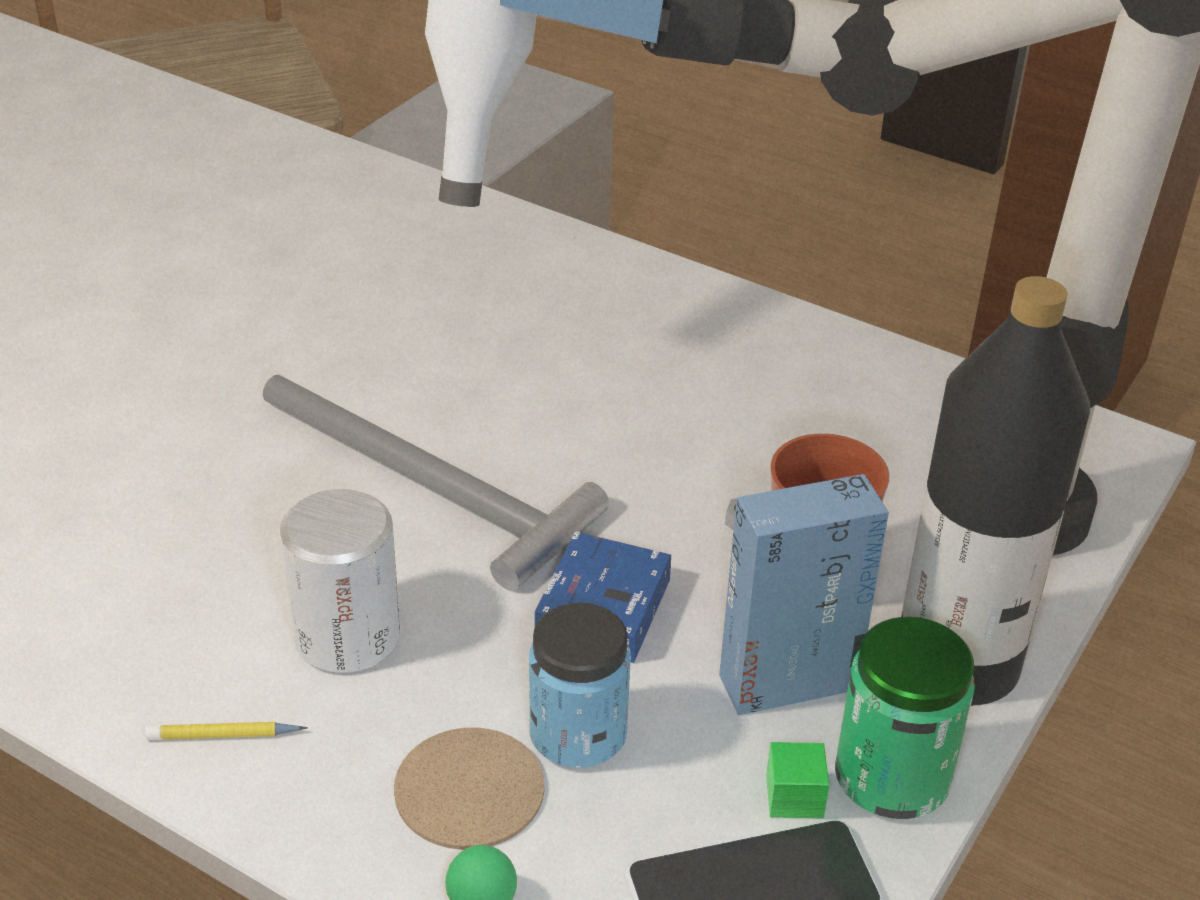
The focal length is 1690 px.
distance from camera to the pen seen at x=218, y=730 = 3.6 ft
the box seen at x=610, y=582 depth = 3.9 ft
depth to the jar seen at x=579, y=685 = 3.5 ft
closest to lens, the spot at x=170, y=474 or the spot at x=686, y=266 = the spot at x=170, y=474
